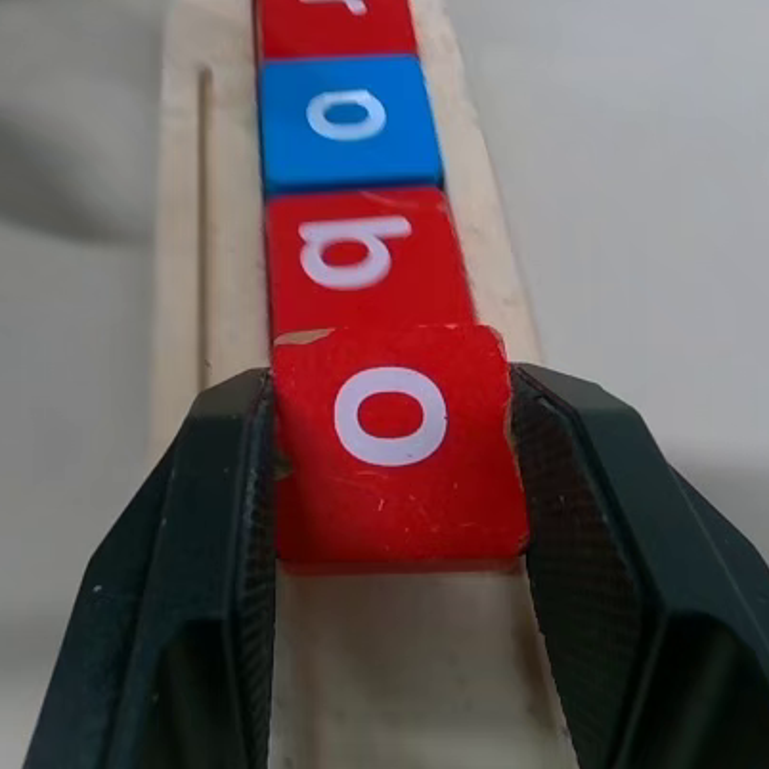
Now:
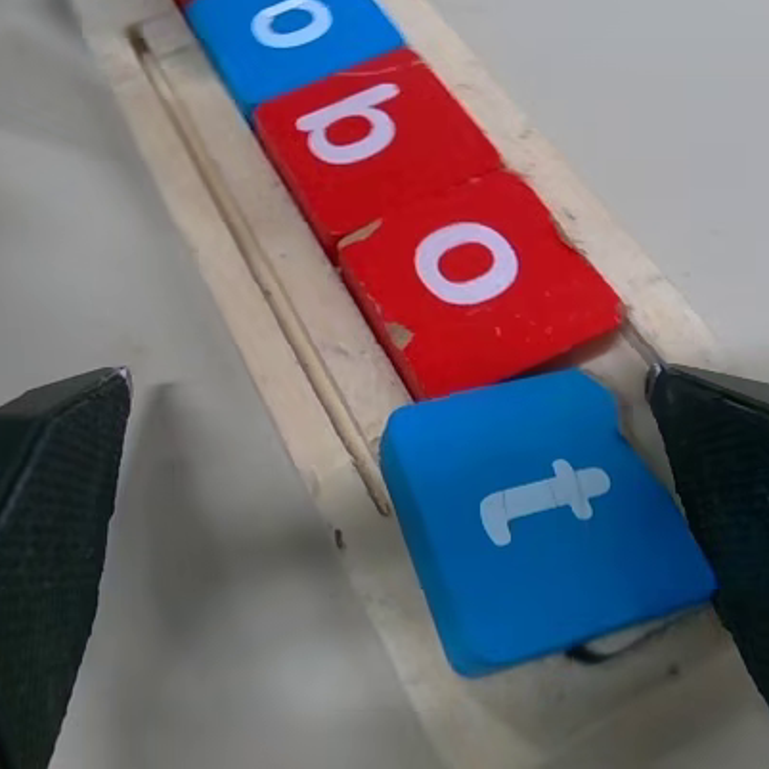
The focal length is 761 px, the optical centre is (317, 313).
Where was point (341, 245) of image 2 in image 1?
moved
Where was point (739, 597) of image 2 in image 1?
on the gripper
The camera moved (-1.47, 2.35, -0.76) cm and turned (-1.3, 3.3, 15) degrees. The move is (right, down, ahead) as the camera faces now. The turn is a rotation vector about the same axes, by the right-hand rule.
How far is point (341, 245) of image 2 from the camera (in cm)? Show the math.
In image 1: it moved, so can't triangulate
Depth by eye ≈ 10.9 cm
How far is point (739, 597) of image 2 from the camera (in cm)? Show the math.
In image 1: it moves with the camera, so can't triangulate
Depth by eye ≈ 7.8 cm
